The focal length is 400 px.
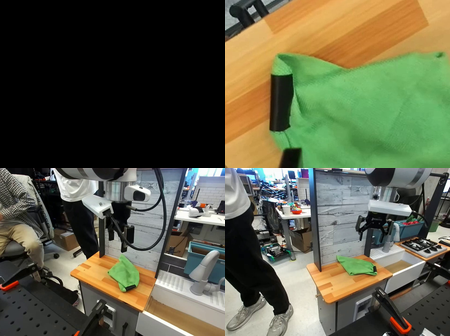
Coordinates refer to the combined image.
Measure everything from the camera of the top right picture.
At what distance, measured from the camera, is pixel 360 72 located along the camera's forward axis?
1.039ft

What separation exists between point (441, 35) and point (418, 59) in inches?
1.50

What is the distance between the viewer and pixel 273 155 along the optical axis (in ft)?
1.237

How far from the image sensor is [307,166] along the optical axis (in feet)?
1.140

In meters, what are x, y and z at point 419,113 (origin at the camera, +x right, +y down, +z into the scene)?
(0.063, 0.023, 0.305)

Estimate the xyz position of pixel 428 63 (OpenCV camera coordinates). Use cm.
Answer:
(7.0, -1.6, 31.1)

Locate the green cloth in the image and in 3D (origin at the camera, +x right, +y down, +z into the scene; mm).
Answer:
(384, 133), at (36, 39, 310)

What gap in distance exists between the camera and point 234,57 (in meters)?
0.348

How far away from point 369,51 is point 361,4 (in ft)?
0.132

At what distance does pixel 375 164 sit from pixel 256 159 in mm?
120

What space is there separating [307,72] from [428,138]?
0.361ft

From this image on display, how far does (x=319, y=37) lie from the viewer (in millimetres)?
341

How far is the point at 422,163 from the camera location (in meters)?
0.314

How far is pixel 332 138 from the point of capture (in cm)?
33.2

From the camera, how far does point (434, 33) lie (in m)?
0.333
